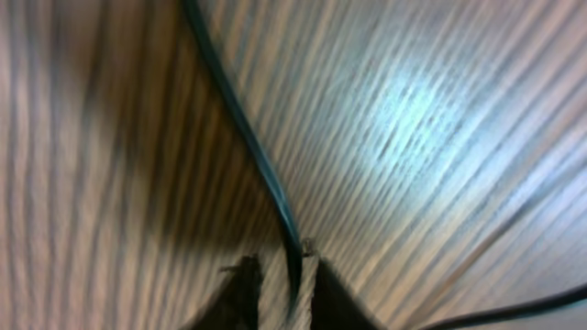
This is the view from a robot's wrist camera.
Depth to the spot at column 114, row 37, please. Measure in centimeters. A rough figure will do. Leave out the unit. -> 7
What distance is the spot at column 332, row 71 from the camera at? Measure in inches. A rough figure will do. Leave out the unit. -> 3
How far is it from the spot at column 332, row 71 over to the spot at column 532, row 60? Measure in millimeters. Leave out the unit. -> 58
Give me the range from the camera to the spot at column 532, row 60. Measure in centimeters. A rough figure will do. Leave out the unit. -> 8
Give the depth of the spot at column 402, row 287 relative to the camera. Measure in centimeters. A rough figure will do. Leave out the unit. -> 13
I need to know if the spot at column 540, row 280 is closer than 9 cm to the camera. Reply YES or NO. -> NO
